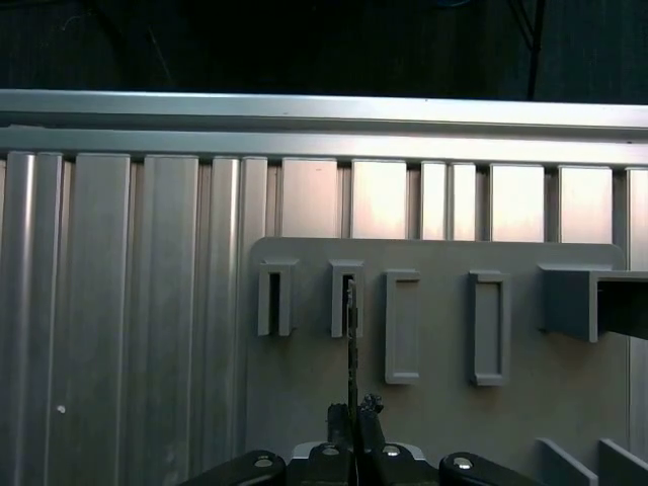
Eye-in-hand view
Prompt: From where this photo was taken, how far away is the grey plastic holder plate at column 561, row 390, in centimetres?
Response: 22 centimetres

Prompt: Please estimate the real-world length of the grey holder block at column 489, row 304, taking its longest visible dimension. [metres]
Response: 0.06 metres

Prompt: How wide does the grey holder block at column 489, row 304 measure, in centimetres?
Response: 2 centimetres

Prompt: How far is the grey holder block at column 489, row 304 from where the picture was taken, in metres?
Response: 0.21 metres

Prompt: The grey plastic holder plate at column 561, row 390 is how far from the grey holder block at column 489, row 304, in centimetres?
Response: 7 centimetres

